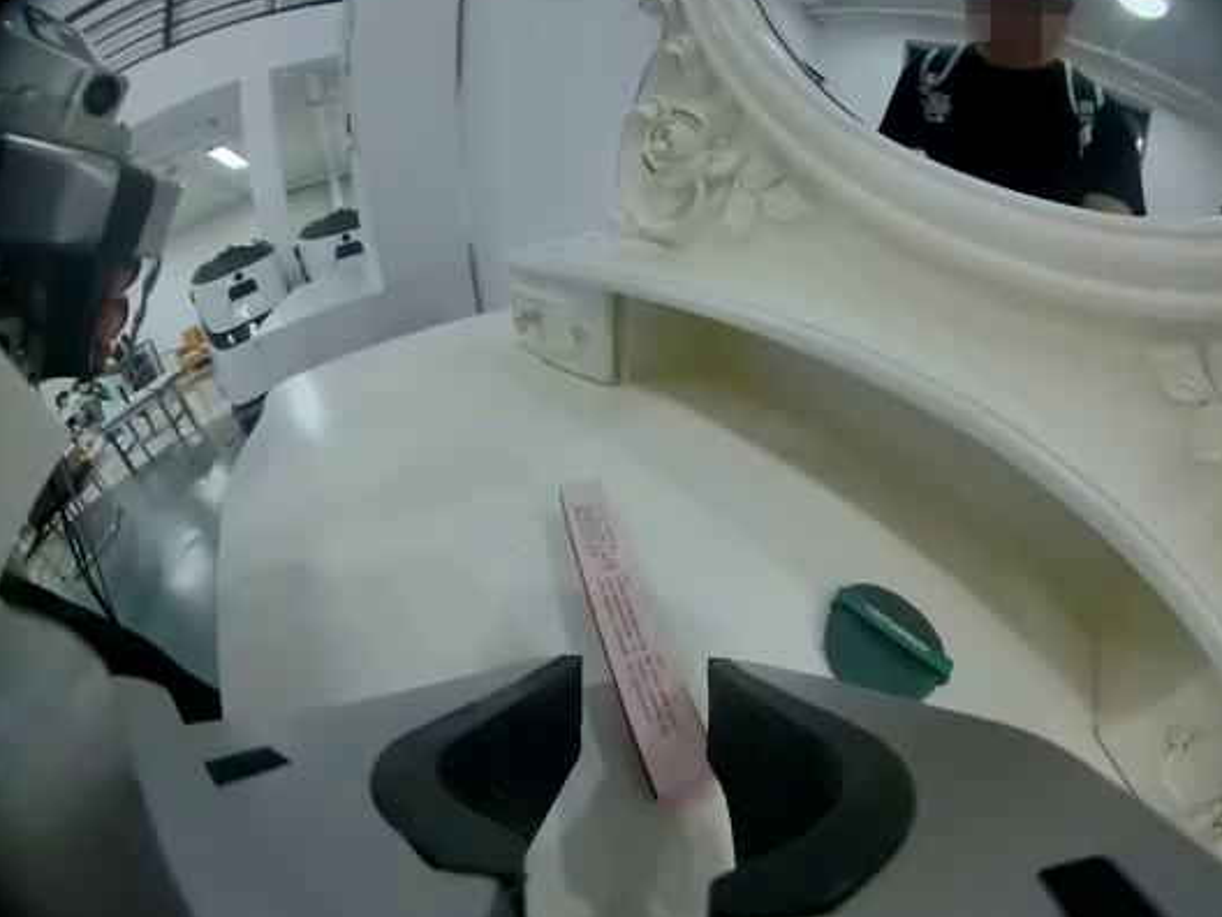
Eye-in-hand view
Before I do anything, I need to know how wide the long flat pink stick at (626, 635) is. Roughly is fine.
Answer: About 2 centimeters.
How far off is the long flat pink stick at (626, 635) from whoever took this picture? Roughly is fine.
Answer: About 11 centimeters.
